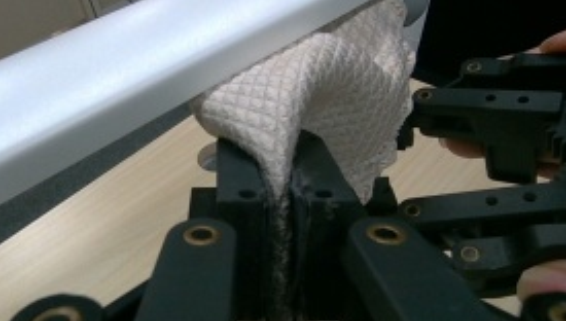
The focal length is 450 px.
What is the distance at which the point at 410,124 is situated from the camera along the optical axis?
0.627 feet

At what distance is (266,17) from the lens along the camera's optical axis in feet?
0.287

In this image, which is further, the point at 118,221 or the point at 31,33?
the point at 31,33

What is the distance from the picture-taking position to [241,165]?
0.086m

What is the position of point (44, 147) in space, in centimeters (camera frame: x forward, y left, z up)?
(7.5, 4.2, 0.2)

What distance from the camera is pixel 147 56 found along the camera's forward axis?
0.091 meters

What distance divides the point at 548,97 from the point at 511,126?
1.6 cm

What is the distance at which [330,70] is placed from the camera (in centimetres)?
9.3

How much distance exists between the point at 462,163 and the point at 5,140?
1.528 ft

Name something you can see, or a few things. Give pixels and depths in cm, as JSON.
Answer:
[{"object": "white cloth", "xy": [330, 97], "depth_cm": 9.9}]

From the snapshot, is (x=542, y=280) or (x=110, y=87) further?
(x=542, y=280)

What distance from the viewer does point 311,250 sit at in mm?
77

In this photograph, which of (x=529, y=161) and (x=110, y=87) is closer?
(x=110, y=87)

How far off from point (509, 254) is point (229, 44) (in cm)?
10.1

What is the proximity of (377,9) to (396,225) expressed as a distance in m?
0.057

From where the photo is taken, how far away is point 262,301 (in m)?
0.084

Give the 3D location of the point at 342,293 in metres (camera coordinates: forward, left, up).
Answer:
(0.078, -0.010, -0.022)

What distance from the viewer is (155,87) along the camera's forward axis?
0.294ft
